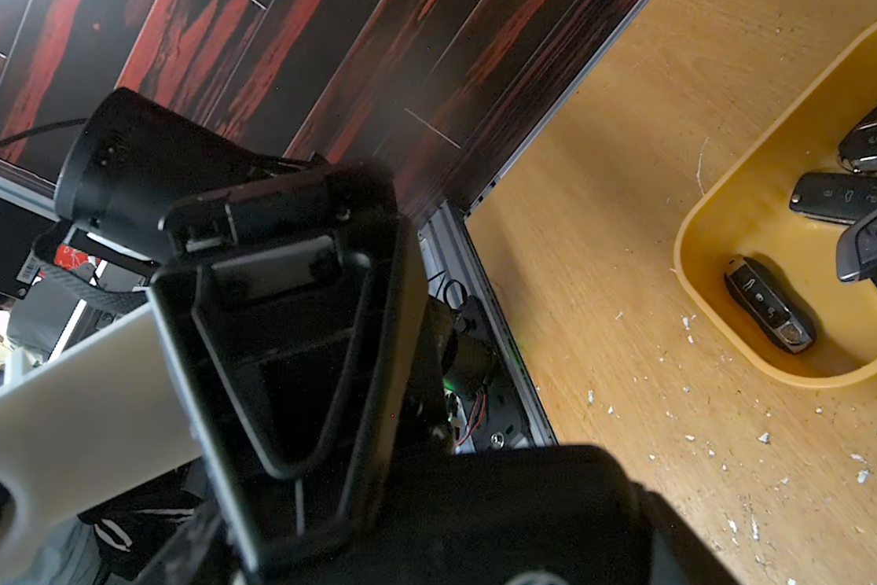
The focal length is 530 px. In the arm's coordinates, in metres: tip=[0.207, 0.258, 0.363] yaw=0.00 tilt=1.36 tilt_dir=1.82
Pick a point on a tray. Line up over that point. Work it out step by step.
Tray: pixel (808, 127)
Where the gripper would land: (414, 527)
Gap right in the picture ≈ 0.095 m
Gap up in the picture ≈ 0.301 m
Picture right, in the arm's axes = (cos(yaw), sin(yaw)) = (cos(0.00), sin(0.00)) = (1.000, 0.000)
Picture up, in the arm's axes = (-sin(yaw), cos(yaw)) = (0.000, 1.000)
Move = gap right * picture right + gap up * picture up = 0.095 * (1.000, 0.000) + 0.301 * (0.000, 1.000) = (0.095, 0.301) m
Goal = tip + move = (0.207, 0.258) + (0.095, 0.301) = (0.302, 0.559) m
Distance to move = sqrt(0.095^2 + 0.301^2) = 0.316 m
Lined up to begin with (within 0.02 m)? 0.316 >= 0.02, so no
